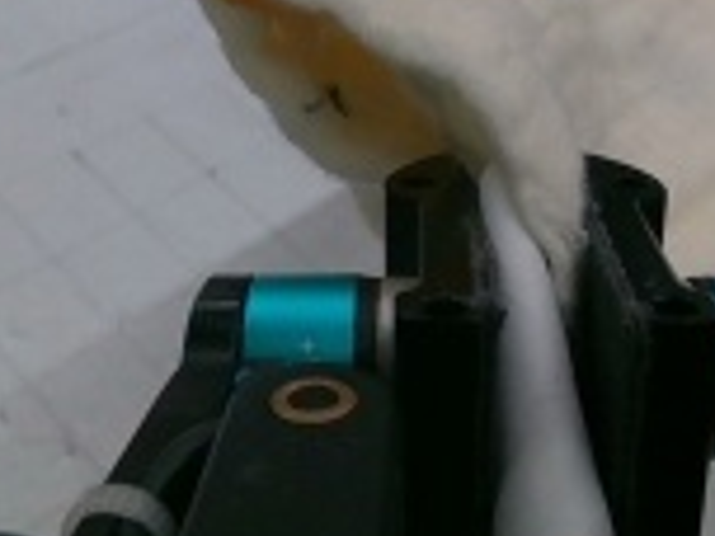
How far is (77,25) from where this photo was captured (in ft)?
0.855

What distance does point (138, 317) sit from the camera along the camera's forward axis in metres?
0.203

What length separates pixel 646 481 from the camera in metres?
0.079

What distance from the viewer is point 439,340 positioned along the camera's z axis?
0.251 ft

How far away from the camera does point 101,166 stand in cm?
22.9

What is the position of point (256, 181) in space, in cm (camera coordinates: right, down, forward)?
(-2.2, -2.0, 23.0)

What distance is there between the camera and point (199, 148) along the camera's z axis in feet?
0.771

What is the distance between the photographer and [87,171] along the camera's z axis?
0.748 ft

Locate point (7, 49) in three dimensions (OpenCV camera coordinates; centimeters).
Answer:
(-8.6, -5.4, 25.3)

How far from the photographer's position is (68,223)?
0.217 m

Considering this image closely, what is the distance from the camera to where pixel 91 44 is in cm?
25.6

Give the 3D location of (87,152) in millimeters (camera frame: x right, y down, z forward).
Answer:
(-60, -26, 232)
